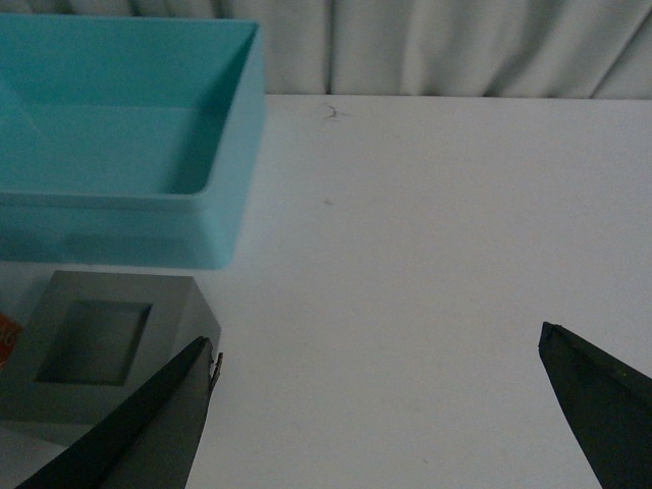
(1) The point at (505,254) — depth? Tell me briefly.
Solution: About 37 cm.
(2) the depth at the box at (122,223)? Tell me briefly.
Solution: Roughly 29 cm.
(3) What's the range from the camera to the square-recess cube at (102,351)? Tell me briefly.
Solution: Close to 23 cm.
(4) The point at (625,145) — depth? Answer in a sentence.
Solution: That's 46 cm.
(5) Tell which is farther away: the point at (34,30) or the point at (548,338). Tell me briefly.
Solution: The point at (34,30).
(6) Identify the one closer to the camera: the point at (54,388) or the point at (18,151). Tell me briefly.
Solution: The point at (54,388).
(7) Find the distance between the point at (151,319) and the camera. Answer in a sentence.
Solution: The depth is 24 cm.
